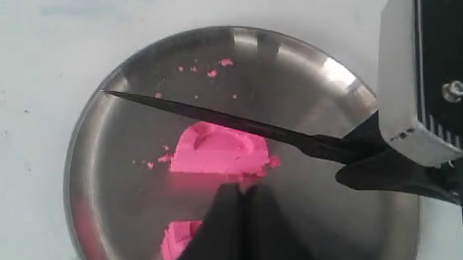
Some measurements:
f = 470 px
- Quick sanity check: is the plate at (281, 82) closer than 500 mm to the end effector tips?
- yes
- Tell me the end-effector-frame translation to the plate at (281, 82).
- right: 36 mm, then down: 66 mm, then forward: 292 mm
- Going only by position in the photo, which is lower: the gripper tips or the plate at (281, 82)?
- the gripper tips
